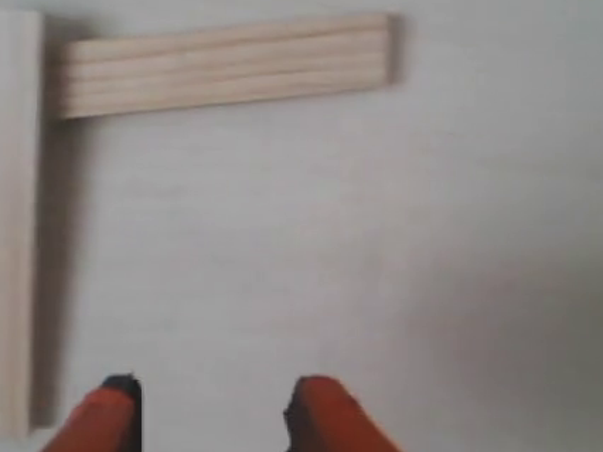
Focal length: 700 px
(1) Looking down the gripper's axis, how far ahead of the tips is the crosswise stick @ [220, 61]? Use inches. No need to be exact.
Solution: 3
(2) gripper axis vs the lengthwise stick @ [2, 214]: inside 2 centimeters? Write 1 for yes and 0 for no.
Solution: 0
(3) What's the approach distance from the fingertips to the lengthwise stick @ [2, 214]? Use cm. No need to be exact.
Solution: 6
